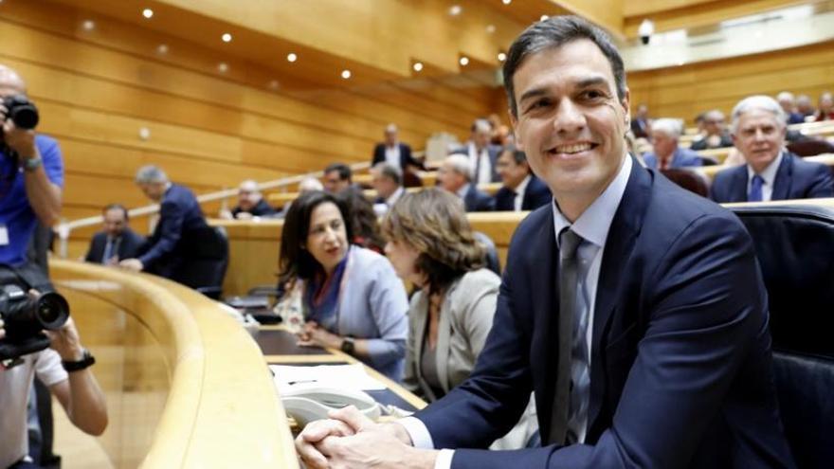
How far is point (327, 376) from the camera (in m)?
1.26
